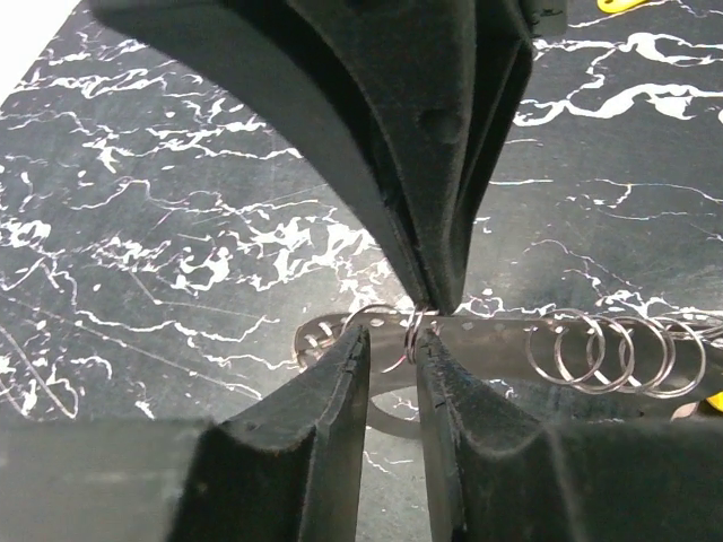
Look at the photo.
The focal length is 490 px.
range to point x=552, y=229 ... 24.3 centimetres
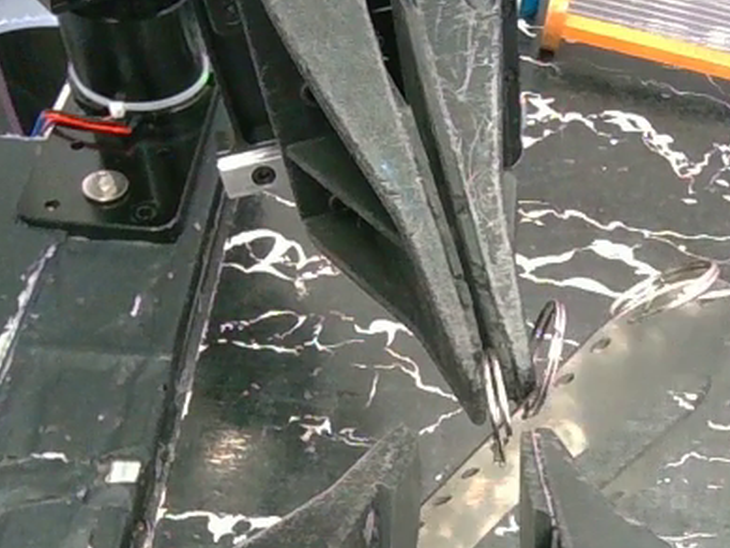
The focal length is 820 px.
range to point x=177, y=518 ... 30.3 centimetres
